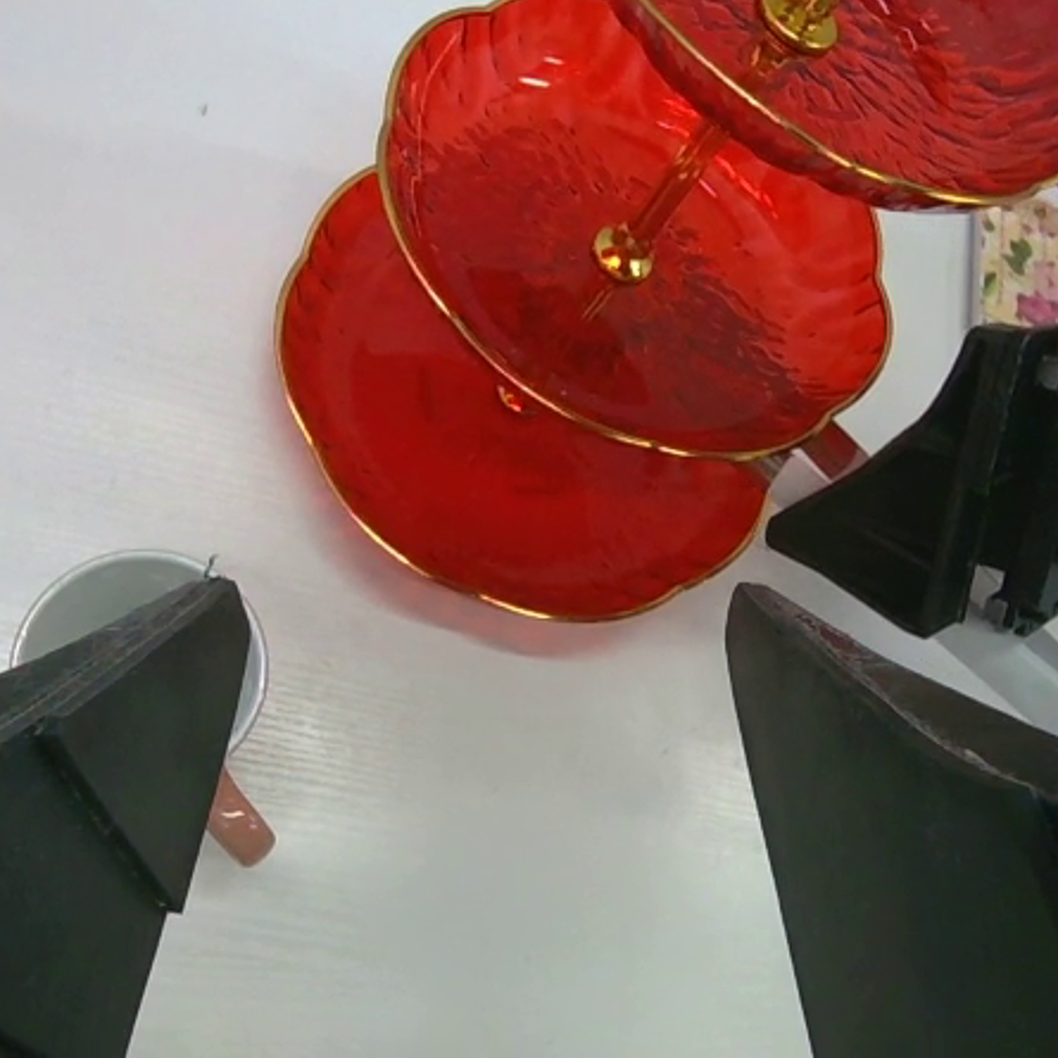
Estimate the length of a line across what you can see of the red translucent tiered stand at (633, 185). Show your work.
Actual size: about 19.1 cm
Edge pixels: (442, 17), (865, 389)
Apparent size = sqrt((865 - 442)^2 + (389 - 17)^2) = 563 px
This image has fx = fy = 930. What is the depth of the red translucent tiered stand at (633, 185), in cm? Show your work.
Depth = focal length * actual size / apparent size = 930 * 19.1 / 563 = 31.6 cm
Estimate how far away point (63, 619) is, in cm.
26.3
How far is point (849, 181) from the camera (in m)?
0.210
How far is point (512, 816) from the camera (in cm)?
37.1
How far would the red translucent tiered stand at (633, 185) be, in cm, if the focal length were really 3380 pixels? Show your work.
Depth = focal length * actual size / apparent size = 3380 * 19.1 / 563 = 114.7 cm
